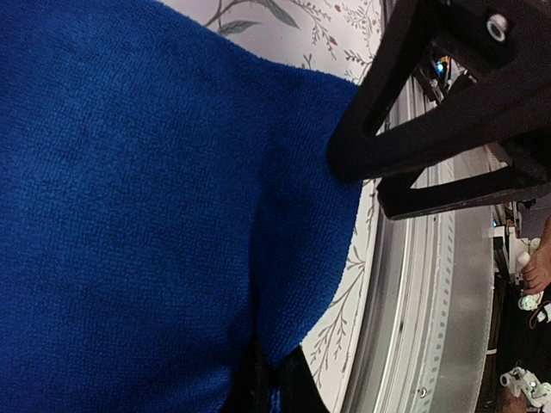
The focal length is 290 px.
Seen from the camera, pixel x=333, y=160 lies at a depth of 9 centimetres.
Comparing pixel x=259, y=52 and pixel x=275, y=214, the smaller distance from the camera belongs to pixel x=275, y=214.
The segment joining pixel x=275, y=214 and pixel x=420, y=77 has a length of 27 centimetres.
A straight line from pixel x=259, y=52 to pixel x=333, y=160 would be 7 centimetres long.
